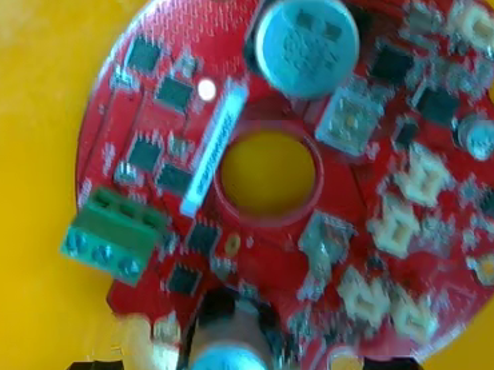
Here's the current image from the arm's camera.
Operator: The green block at pixel x=116, y=235 never gets reached by a sideways scan starting at the image centre if the scan goes which way, right or left?
Robot: right
Operator: Would the green block at pixel x=116, y=235 appear on the right or left if this photo were shown unmirrored?
Robot: left
